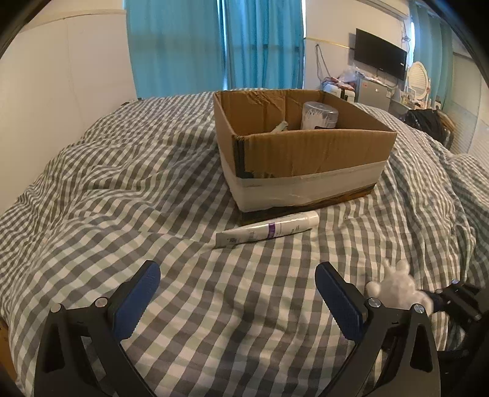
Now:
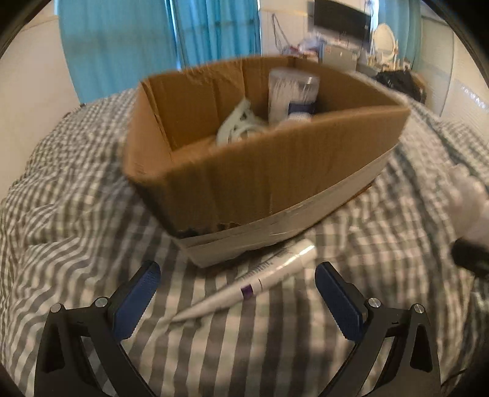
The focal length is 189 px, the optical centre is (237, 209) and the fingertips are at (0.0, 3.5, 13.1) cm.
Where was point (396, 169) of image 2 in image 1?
[392, 183]
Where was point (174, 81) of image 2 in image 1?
[237, 98]
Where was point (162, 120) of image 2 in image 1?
[228, 121]
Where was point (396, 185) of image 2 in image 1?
[390, 194]
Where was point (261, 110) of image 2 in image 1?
[295, 128]
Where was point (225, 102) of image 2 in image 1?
[270, 120]
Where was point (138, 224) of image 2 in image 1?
[199, 188]
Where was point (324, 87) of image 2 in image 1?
[341, 118]
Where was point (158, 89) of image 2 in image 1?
[225, 101]
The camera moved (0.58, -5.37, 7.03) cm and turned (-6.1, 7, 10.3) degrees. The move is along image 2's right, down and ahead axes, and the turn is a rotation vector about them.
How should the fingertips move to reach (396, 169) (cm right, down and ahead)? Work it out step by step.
Match in image 1: (392, 183)
Lens distortion: large, but it mostly cancels out here
With the camera's turn undone = (392, 183) rotated by (6.1, -7, -10.3) degrees = (352, 141)
Parallax in x = 352 − 396 = -44 px
Pixels from centre = 352 − 237 = 115 px
Depth = (focal length × move right − pixels from centre × move ahead) / parallax = (189 × 0.58 − 115 × 7.03) / (-44) = (109.62 − 808.45) / (-44) = -698.83 / (-44) = 15.9 cm
Right of the camera ≈ 18.7 cm
Down from the camera ≈ -4.7 cm
From the fingertips = (right, down, depth) − fingertips = (18.7, -4.7, 15.9) − (0.0, 3.5, 13.1) = (18.7, -8.2, 2.8) cm
Between the fingers? no
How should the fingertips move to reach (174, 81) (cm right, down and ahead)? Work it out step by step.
Match in image 1: (237, 98)
Lens distortion: too large to triangulate
Estimated depth ≈ 15.8 cm
Right of the camera ≈ -6.7 cm
Down from the camera ≈ -13.5 cm
From the fingertips = (right, down, depth) − fingertips = (-6.7, -13.5, 15.8) − (0.0, 3.5, 13.1) = (-6.7, -17.0, 2.7) cm
Between the fingers? no
